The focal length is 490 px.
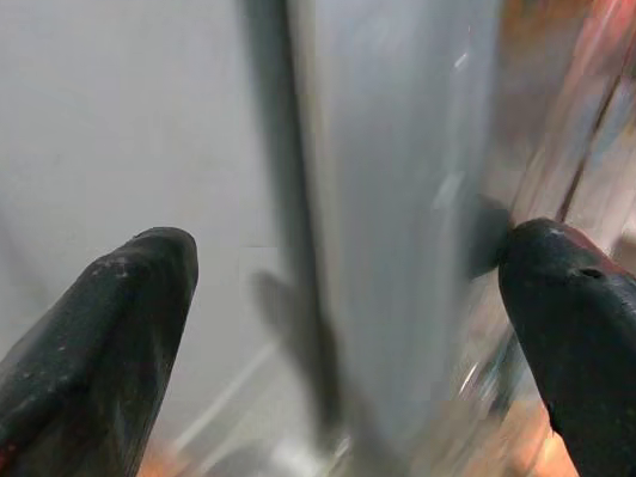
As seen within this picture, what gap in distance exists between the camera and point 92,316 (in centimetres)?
6.4

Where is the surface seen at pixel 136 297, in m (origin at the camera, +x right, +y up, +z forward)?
(-0.027, -0.009, 0.072)

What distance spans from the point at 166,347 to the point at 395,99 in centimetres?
5.5

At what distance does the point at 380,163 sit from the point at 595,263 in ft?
0.128

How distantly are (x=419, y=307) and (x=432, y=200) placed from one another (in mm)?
25

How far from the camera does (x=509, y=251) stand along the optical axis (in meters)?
0.091

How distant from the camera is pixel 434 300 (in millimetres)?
99

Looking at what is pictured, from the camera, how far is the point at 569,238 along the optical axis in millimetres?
85

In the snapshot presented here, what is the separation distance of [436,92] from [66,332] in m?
0.063

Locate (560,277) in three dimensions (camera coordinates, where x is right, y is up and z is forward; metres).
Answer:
(0.039, -0.006, 0.079)

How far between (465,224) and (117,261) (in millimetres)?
61

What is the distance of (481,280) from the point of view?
0.317ft

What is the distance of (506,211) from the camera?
0.100m

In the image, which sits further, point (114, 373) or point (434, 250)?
point (434, 250)

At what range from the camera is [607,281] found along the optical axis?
0.073m

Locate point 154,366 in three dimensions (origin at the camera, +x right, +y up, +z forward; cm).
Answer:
(-2.5, -2.0, 7.6)

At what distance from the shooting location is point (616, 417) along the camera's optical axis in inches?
2.54

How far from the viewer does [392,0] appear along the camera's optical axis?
0.236ft

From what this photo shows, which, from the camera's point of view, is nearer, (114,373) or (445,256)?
(114,373)
